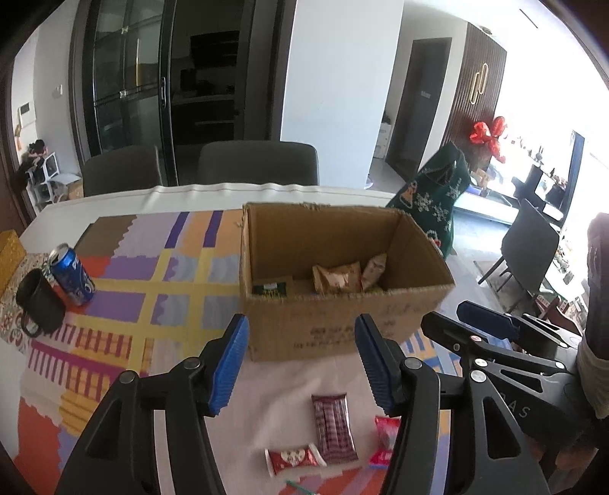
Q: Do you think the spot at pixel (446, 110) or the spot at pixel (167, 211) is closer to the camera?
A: spot at pixel (167, 211)
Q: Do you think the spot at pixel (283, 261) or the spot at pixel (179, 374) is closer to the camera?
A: spot at pixel (179, 374)
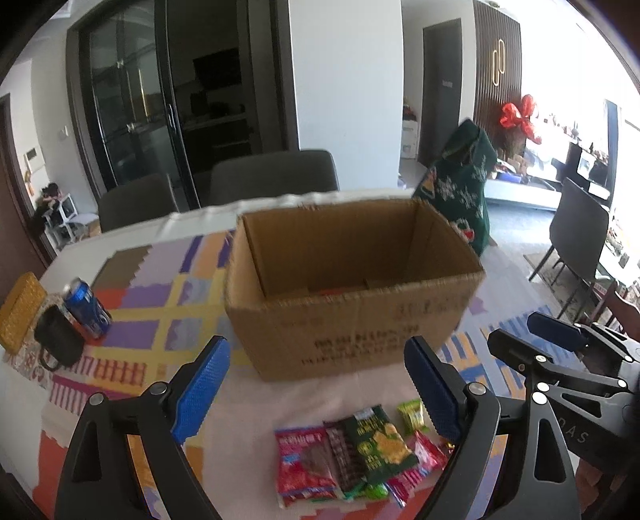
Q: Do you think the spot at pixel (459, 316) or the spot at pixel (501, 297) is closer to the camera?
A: spot at pixel (459, 316)
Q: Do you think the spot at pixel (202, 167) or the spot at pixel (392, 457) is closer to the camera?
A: spot at pixel (392, 457)
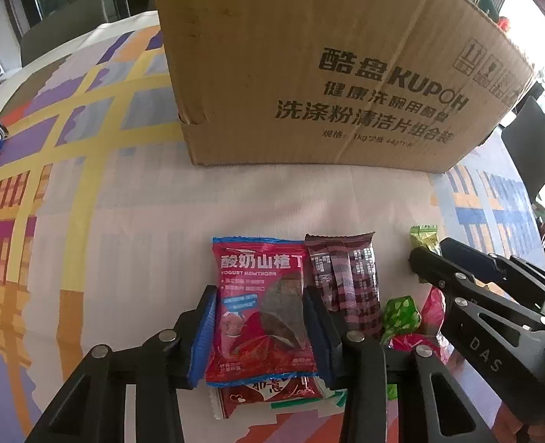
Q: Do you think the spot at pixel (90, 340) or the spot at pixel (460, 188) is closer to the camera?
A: spot at pixel (90, 340)
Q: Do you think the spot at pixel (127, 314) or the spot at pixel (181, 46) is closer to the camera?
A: spot at pixel (181, 46)
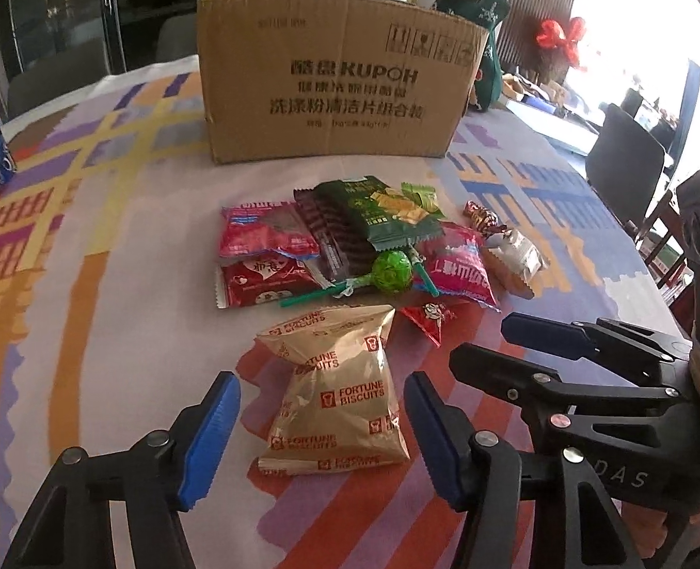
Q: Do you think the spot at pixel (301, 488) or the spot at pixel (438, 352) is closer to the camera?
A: spot at pixel (301, 488)
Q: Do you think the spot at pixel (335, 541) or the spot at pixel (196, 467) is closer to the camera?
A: spot at pixel (196, 467)
